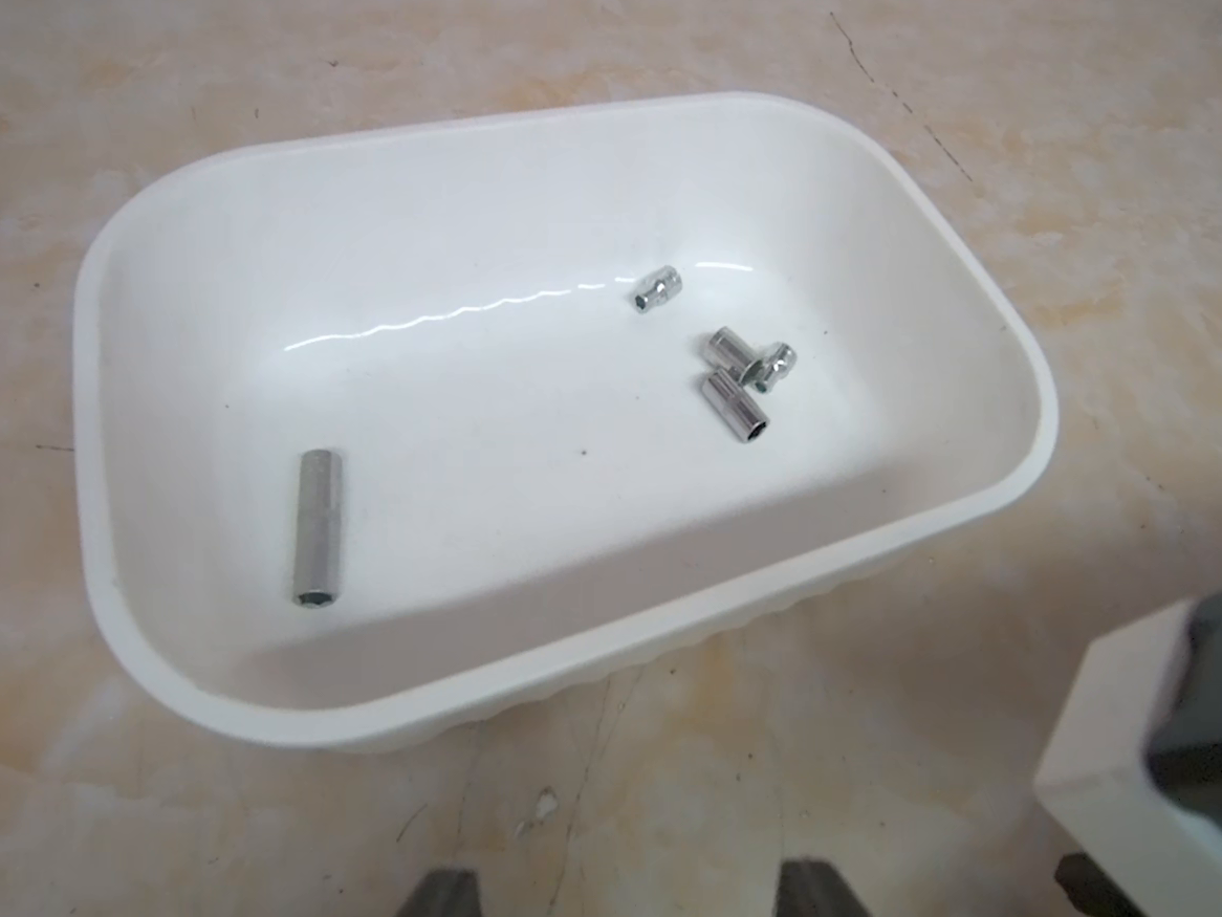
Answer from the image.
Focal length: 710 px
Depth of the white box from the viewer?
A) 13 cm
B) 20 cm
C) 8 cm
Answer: B
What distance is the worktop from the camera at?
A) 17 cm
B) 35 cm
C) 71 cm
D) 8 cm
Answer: A
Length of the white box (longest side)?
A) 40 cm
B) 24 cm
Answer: B
